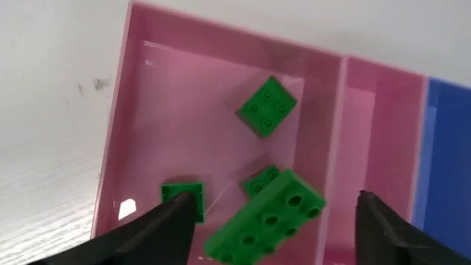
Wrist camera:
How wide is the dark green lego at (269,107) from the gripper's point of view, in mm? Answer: The estimated width of the dark green lego at (269,107) is 31 mm.
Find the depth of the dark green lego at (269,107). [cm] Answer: The depth of the dark green lego at (269,107) is 29.5 cm.
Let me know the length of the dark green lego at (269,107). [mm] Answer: Measured along its longest side, the dark green lego at (269,107) is about 44 mm.
